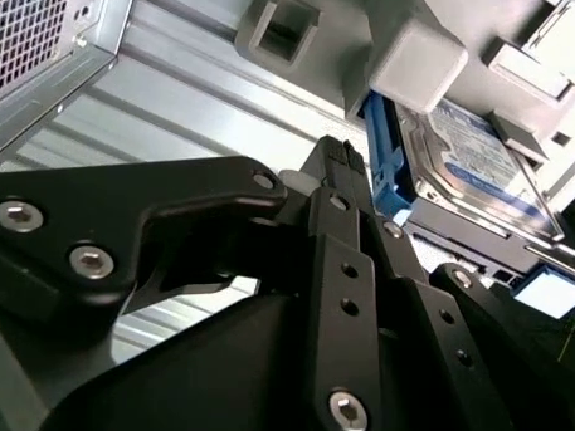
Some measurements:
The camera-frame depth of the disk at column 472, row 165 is 24.3 cm.
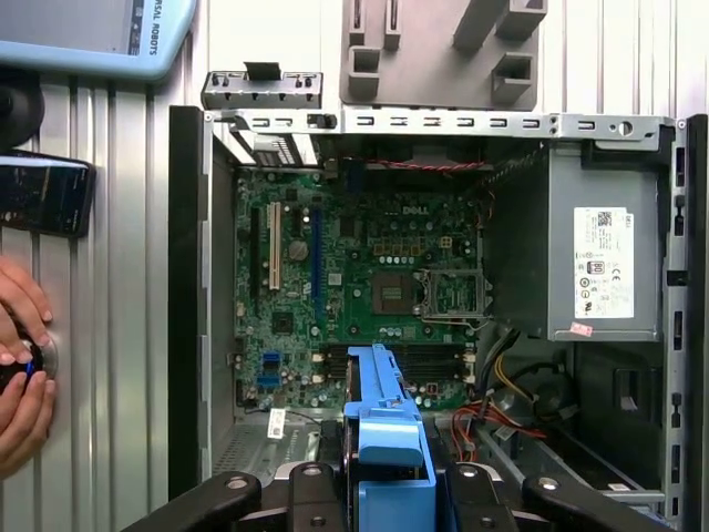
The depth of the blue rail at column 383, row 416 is 14.1 cm.
